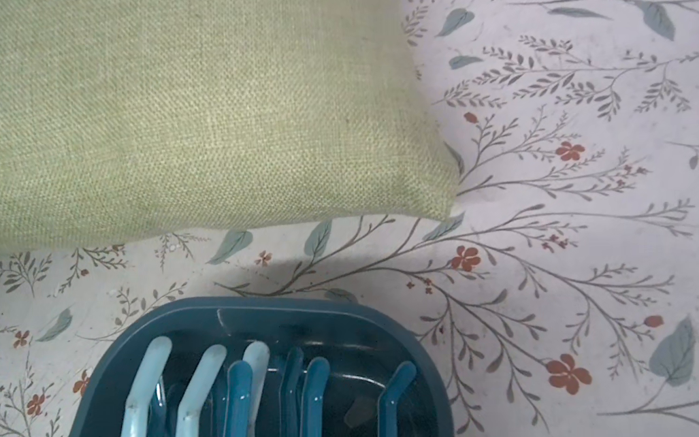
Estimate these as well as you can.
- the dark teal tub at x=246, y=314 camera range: 20.8 centimetres
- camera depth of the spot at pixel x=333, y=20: 23.0 centimetres
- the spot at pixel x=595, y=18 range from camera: 33.5 centimetres
